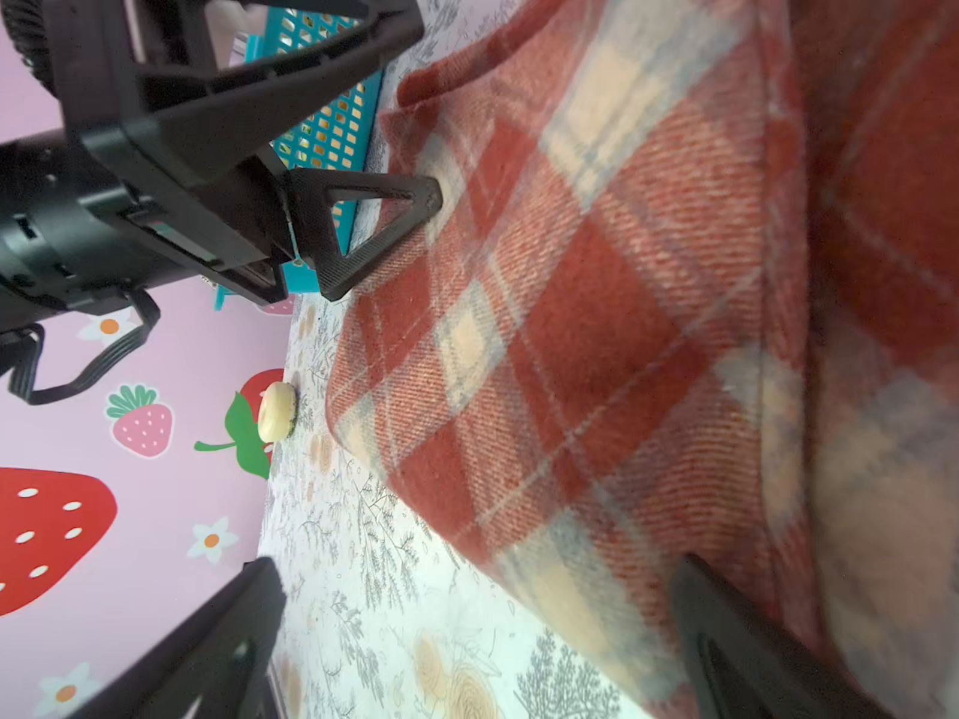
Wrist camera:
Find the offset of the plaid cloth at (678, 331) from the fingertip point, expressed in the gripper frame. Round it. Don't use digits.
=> Right five centimetres, up five centimetres, forward two centimetres
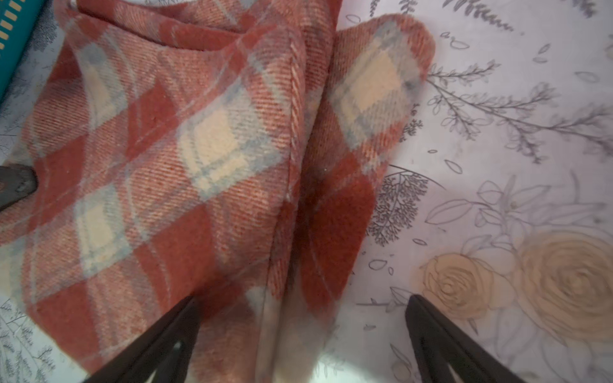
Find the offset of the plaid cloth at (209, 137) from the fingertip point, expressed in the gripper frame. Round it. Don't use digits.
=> Left four centimetres, up six centimetres, forward three centimetres
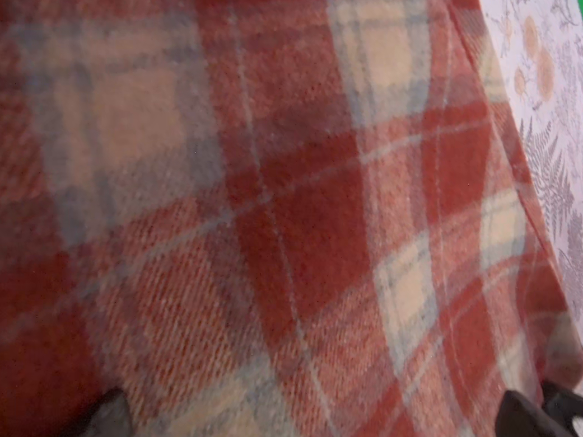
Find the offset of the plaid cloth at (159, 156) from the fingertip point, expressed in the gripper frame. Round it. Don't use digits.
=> Left four centimetres, up five centimetres, forward three centimetres
